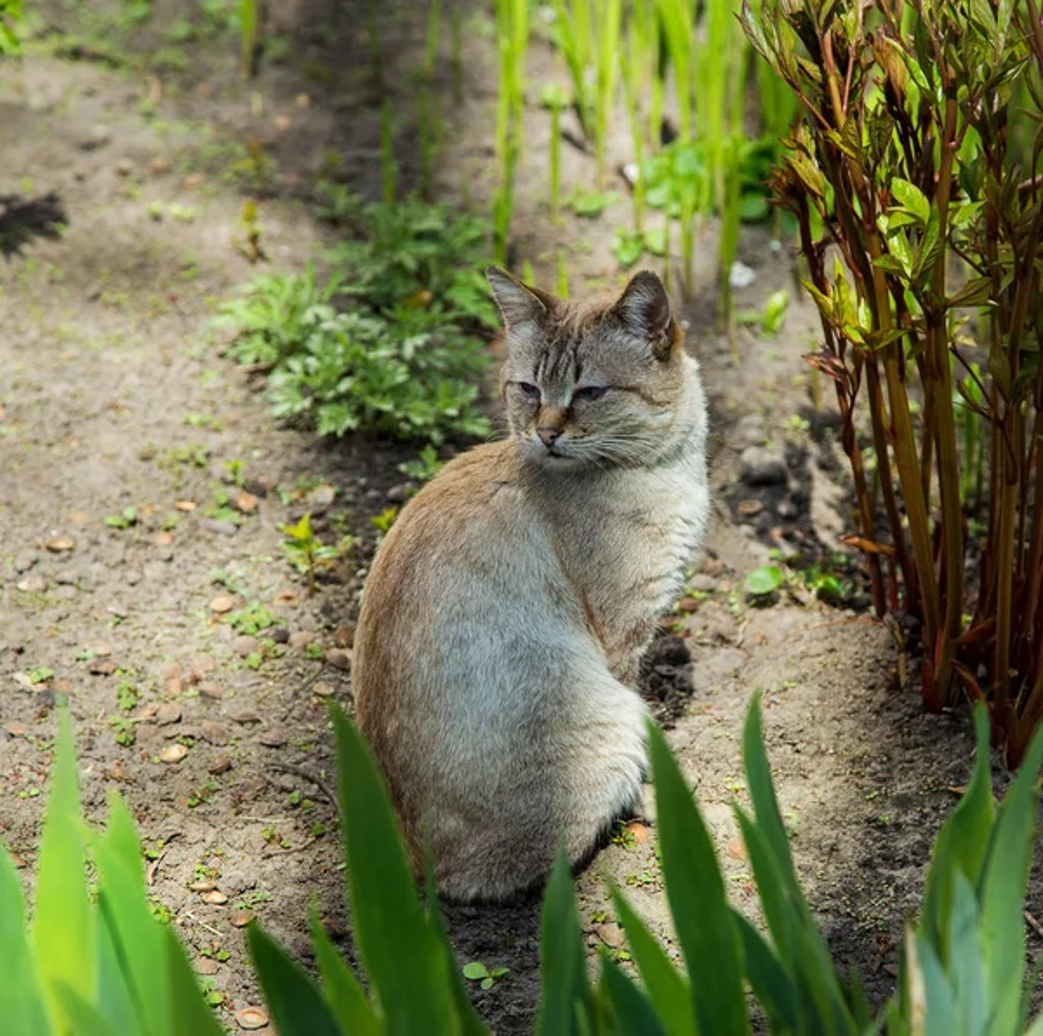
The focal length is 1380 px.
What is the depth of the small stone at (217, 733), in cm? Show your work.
Endpoints: (200, 733), (231, 733)
Real span ≈ 7.7 cm
Span in the image = 231 − 200 = 31 px
Distance from the camera = focal length × real span / span in the image = 1380 × 7.7 / 31 = 342.8 cm
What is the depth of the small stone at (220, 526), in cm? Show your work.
Endpoints: (203, 523), (237, 529)
Real span ≈ 10.1 cm
Span in the image = √((237 − 203)² + (529 − 523)²) = 35 px
Distance from the camera = focal length × real span / span in the image = 1380 × 10.1 / 35 = 398.2 cm
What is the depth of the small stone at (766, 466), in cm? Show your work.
Endpoints: (738, 467), (787, 467)
Real span ≈ 14.8 cm
Span in the image = 787 − 738 = 49 px
Distance from the camera = focal length × real span / span in the image = 1380 × 14.8 / 49 = 416.8 cm
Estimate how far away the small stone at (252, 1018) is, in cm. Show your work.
Endpoints: (234, 1018), (268, 1018)
Real span ≈ 6.6 cm
Span in the image = 268 − 234 = 34 px
Distance from the camera = focal length × real span / span in the image = 1380 × 6.6 / 34 = 267.9 cm
